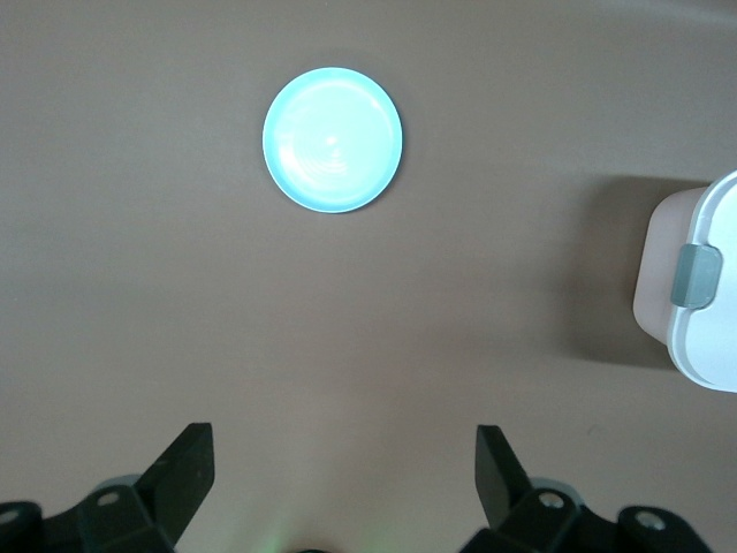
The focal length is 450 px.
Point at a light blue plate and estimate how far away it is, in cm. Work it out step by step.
Position in the image: (331, 127)
Endpoints: (332, 68), (332, 212)
Span in pixels = 212 - 68 = 144 px
Physical span ≈ 18.5 cm
Distance from the camera = focal length · physical span / span in pixels = 450 · 18.5 / 144 = 57.8 cm
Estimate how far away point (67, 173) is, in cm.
63.6
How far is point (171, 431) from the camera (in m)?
0.69
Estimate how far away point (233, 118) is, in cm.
60.8
